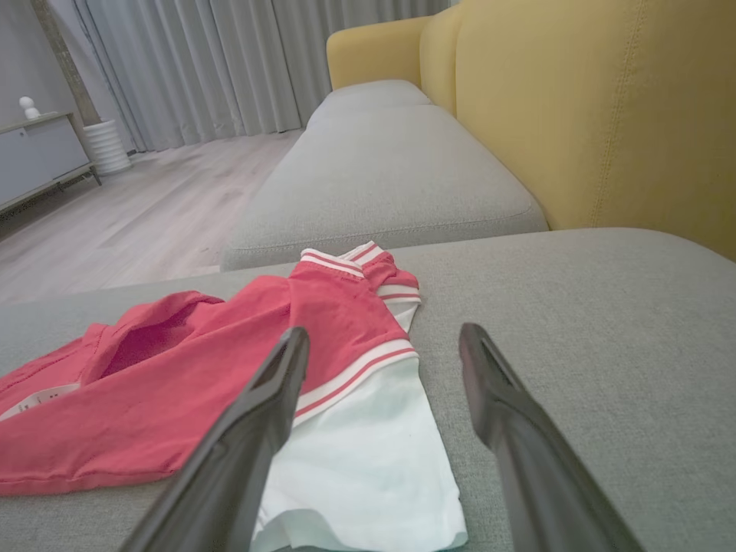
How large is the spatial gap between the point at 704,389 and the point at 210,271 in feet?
4.456

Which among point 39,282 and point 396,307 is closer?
point 396,307

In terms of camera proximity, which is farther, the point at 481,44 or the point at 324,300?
the point at 481,44

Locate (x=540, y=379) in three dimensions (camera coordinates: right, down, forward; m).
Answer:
(0.117, 0.071, 0.248)

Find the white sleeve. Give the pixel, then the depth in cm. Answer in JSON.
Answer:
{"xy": [363, 453], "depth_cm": 21.5}

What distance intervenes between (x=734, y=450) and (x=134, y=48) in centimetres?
429.5

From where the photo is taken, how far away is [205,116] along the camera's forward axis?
3.572 metres

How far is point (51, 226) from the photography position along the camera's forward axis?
2.099 metres

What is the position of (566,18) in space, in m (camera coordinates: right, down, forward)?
(0.296, -0.383, 0.573)

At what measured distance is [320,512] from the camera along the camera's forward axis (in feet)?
0.601

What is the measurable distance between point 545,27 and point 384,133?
1.602 ft

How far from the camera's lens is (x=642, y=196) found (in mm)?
525

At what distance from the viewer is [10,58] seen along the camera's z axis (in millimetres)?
2517

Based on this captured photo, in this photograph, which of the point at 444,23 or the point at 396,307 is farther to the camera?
the point at 444,23

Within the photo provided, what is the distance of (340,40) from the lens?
254.9 cm

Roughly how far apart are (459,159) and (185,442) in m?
0.718

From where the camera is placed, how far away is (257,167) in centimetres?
254.9

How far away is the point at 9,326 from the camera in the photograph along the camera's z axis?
0.433m
